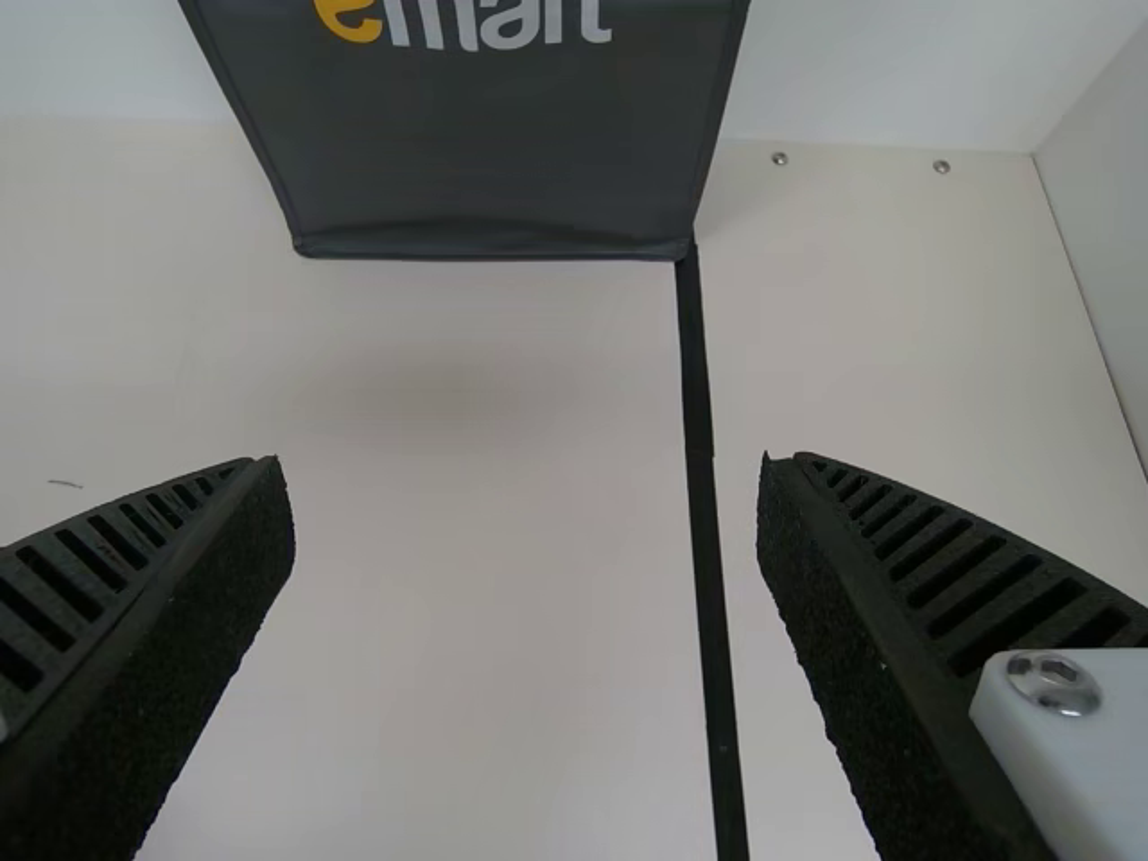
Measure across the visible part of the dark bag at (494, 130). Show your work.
Real size ≈ 28.9 cm
Endpoints: (244, 130), (716, 130)
Size in pixels = 716 - 244 = 472 px
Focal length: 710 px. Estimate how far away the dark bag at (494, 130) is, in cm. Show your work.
Distance from the camera = focal length · real size / size in pixels = 710 · 28.9 / 472 = 43.5 cm
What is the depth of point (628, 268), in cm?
53.5
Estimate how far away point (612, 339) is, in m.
0.508
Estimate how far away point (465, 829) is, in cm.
37.3
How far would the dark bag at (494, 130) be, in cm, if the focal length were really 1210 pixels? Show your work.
Distance from the camera = focal length · real size / size in pixels = 1210 · 28.9 / 472 = 74.1 cm
